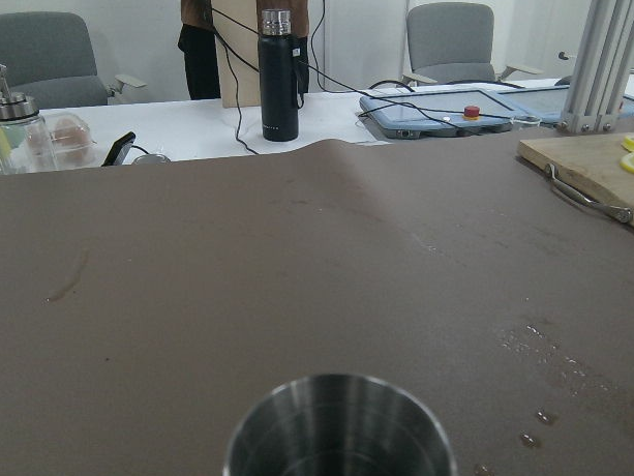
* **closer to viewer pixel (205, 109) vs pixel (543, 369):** pixel (543, 369)
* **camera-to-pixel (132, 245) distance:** 39.6 centimeters
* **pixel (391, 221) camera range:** 43.0 centimeters
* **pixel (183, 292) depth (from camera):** 34.1 centimeters
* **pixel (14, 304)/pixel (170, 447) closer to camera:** pixel (170, 447)
